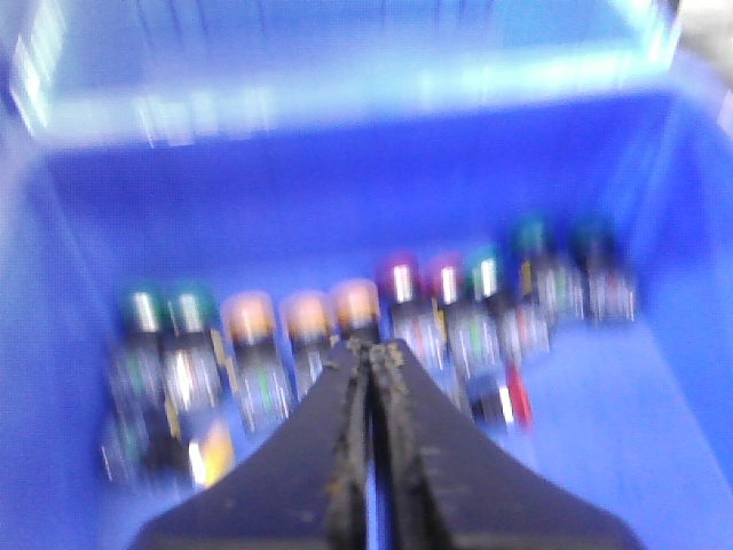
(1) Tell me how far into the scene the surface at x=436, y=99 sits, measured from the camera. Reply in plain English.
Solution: I'd say 35.0 cm.
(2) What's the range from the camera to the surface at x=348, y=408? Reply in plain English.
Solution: Roughly 8.6 cm from the viewpoint.
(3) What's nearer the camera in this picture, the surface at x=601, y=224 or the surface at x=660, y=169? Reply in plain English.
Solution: The surface at x=660, y=169, by the look of it.
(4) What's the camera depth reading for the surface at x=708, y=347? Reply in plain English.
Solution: That's 37.2 cm.
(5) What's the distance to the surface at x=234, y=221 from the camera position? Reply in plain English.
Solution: Close to 39.4 cm.
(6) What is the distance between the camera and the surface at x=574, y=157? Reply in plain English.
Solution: Close to 40.1 cm.
